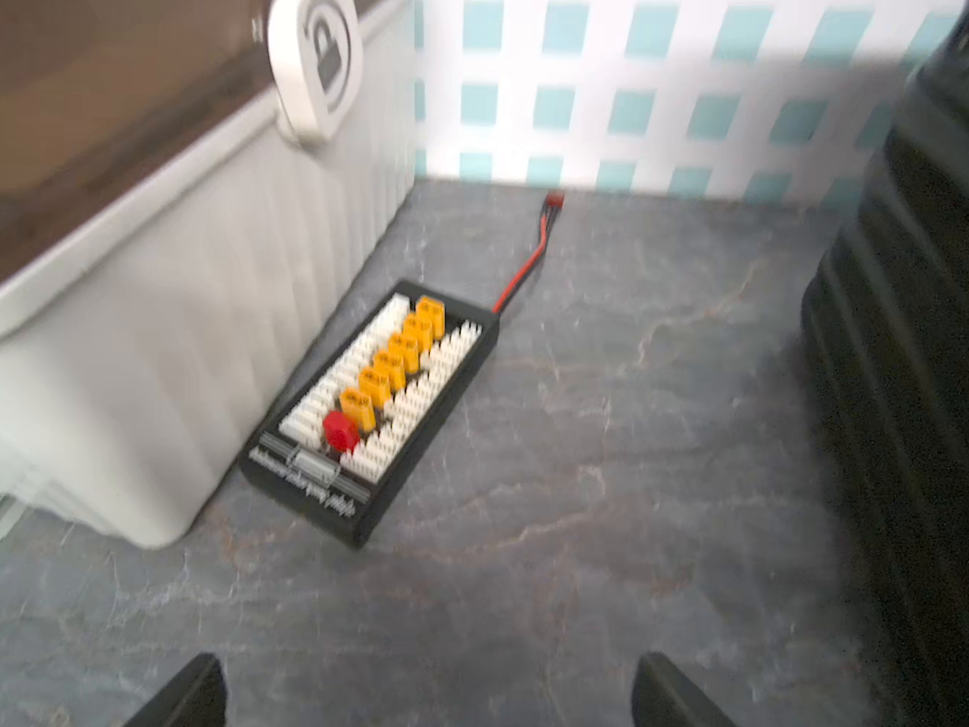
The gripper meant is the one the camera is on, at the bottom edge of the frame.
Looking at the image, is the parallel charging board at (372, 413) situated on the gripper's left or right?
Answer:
left
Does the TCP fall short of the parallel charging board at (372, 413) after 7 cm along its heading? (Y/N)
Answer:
Y
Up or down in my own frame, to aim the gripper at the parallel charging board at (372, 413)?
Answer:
down
